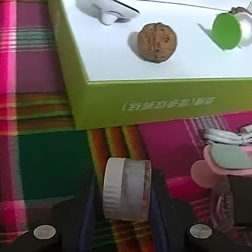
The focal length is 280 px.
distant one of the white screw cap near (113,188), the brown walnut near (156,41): brown walnut
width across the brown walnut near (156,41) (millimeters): 29
